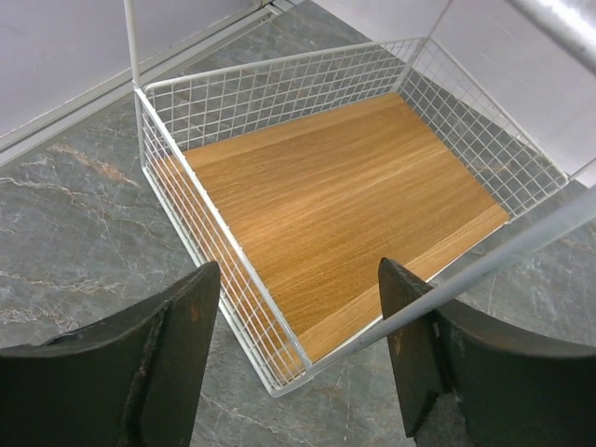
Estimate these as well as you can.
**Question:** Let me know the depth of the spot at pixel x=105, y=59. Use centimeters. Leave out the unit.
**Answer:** 35.3

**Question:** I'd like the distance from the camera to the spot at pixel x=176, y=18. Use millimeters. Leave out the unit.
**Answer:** 410

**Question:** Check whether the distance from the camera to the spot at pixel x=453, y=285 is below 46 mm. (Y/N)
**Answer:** N

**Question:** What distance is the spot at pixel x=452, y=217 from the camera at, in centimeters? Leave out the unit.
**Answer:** 34.6

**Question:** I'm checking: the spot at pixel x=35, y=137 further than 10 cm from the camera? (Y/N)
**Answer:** Y

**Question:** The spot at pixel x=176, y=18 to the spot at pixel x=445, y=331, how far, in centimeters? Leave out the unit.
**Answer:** 45.4

